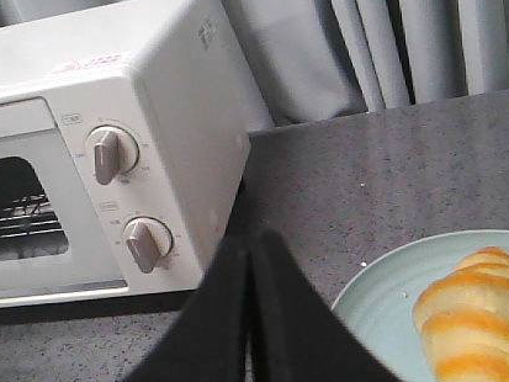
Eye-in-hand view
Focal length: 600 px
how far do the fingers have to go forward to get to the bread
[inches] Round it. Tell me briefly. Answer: 7 in along the approach axis.
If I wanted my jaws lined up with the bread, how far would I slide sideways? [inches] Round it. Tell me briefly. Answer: Roughly 5 in to the right for the bread.
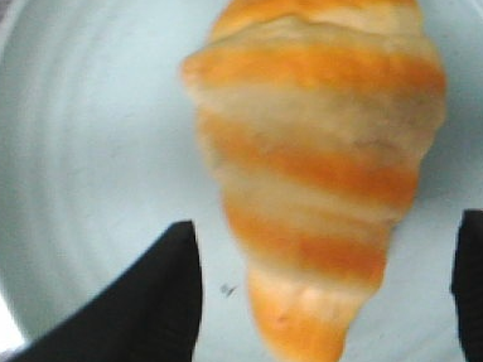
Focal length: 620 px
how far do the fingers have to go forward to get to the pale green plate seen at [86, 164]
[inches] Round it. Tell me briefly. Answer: 3 in along the approach axis.
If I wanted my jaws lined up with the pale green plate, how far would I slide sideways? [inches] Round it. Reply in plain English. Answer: Roughly 3 in to the left for the pale green plate.
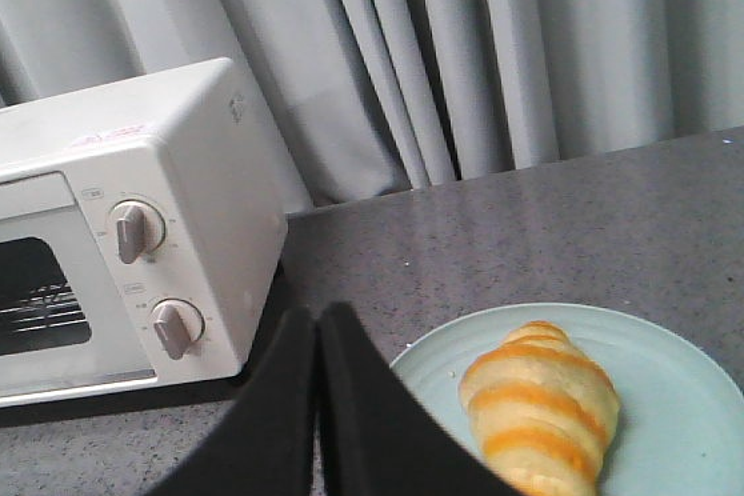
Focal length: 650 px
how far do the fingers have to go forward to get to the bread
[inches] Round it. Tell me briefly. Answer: 7 in along the approach axis.
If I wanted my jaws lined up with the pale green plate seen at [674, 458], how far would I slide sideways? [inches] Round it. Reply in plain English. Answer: Roughly 7 in to the right for the pale green plate.
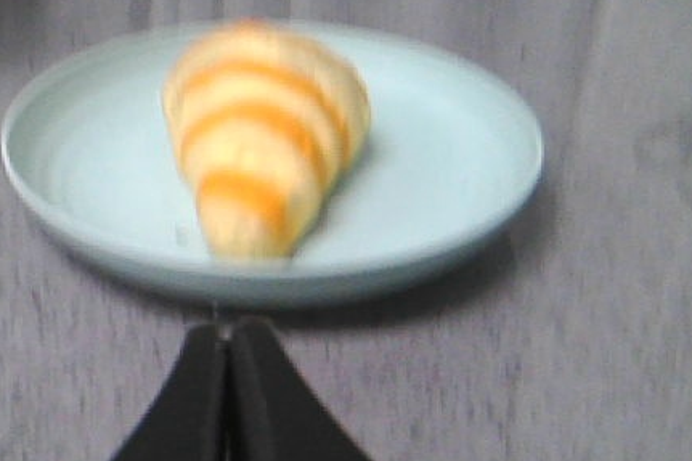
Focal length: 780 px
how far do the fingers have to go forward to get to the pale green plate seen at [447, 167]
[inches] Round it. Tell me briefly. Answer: 8 in along the approach axis.
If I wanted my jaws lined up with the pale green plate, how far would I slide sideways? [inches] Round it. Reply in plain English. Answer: Roughly 3 in to the right for the pale green plate.
